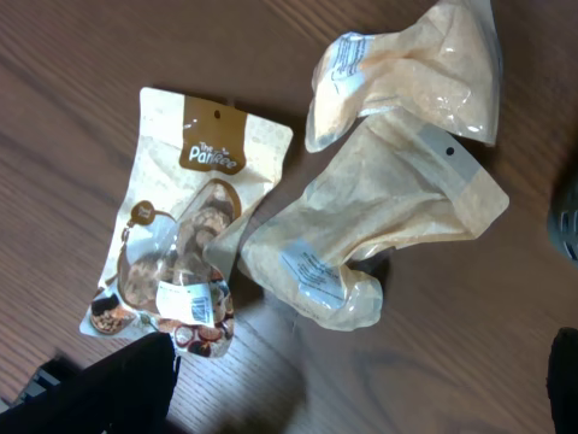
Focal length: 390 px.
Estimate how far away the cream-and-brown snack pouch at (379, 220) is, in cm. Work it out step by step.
Physical size ≈ 20.3 cm
Opposite edges: (294, 306), (457, 142)
Apparent size = √((457 - 294)² + (306 - 142)²) = 231 px
Depth = focal length × physical size / apparent size = 390 × 20.3 / 231 = 34.3 cm
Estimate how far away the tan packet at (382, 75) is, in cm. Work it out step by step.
Physical size ≈ 16.2 cm
Opposite edges: (314, 79), (500, 70)
Apparent size = √((500 - 314)² + (79 - 70)²) = 186 px
Depth = focal length × physical size / apparent size = 390 × 16.2 / 186 = 34.0 cm
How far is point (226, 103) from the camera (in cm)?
37.0
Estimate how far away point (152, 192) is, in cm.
36.7
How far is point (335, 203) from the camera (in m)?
0.359
